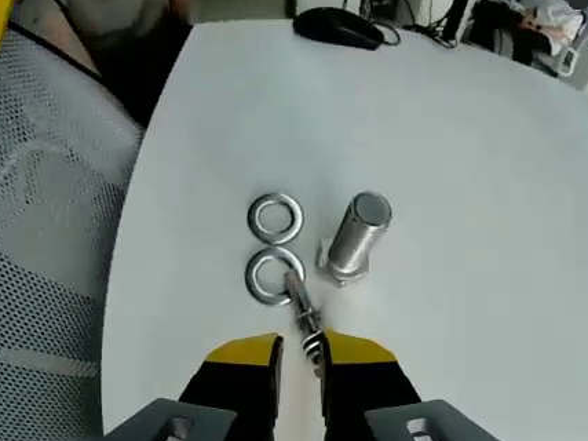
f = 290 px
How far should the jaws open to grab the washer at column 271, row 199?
35 millimeters
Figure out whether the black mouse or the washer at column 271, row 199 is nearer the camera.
the washer
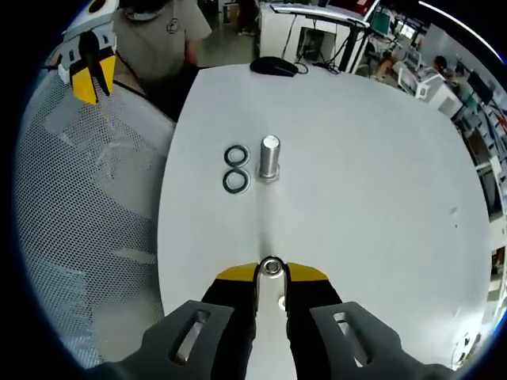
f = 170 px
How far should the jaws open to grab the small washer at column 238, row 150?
35 millimeters
